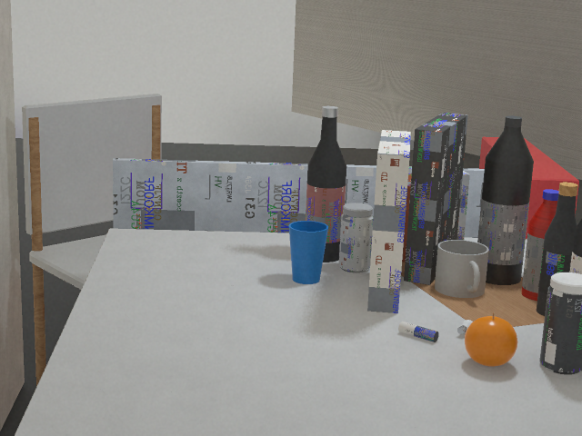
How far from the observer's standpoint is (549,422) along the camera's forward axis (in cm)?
137.4

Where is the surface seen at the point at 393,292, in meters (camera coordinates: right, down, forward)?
(0.175, 0.128, 1.734)

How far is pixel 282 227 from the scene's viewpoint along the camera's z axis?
7.636 feet

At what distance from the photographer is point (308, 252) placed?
1844 millimetres

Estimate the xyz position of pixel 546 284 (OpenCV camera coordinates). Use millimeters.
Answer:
(438, 115, 1746)

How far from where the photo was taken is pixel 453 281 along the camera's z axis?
1.827m

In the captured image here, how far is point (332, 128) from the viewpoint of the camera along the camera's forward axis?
1946mm

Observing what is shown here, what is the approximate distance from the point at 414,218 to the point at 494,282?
0.199 meters

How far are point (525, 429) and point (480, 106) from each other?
504.2 centimetres

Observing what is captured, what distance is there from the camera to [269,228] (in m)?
2.327

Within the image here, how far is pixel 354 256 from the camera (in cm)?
192.7

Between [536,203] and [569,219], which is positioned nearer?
[569,219]

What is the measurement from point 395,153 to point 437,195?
0.659 ft

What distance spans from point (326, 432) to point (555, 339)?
409 millimetres

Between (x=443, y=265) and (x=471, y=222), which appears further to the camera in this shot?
(x=471, y=222)

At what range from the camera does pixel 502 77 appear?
607.4 cm
